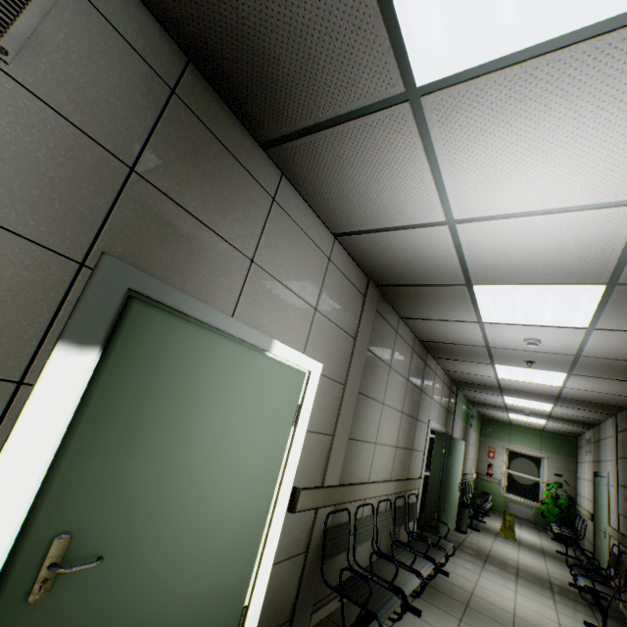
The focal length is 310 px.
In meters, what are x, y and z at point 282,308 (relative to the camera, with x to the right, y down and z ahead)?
(-0.23, -0.04, 2.32)

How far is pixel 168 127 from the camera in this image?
155 centimetres

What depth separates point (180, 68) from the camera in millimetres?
1583

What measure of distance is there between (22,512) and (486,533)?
33.4 ft

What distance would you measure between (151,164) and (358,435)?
312 centimetres

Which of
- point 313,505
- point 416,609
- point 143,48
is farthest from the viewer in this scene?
point 416,609

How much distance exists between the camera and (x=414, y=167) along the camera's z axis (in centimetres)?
187

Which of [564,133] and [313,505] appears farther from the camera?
[313,505]

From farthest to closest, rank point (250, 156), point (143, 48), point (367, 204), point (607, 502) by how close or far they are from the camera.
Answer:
point (607, 502)
point (367, 204)
point (250, 156)
point (143, 48)

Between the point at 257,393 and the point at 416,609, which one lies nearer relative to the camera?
the point at 257,393

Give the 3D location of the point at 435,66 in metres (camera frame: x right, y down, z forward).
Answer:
(0.52, -1.06, 1.34)

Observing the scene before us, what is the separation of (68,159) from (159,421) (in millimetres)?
1207

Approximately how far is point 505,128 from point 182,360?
6.50 feet

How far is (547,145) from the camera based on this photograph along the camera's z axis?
5.05 ft

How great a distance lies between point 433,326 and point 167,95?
3.88 m

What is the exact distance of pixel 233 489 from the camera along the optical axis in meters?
1.99

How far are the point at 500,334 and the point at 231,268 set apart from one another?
358cm

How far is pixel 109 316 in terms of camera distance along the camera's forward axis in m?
1.35

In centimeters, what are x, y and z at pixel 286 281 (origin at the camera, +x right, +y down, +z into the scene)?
(-20, -24, 234)

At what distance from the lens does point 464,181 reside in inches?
73.8

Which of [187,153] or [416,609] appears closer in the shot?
[187,153]

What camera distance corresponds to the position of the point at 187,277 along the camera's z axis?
167 centimetres

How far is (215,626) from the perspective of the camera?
1.92 m
